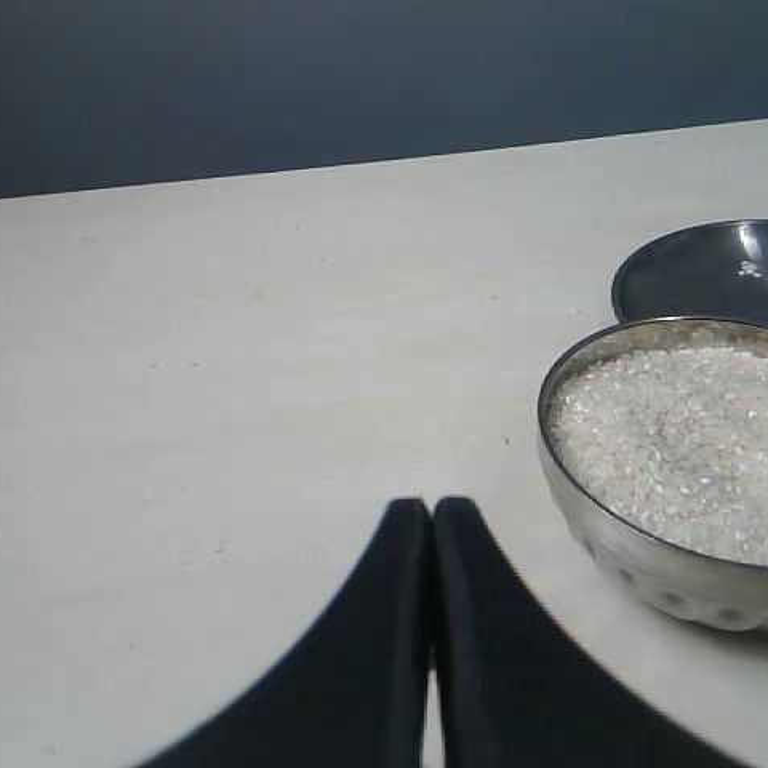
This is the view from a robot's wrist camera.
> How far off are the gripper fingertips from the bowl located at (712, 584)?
6.1 inches
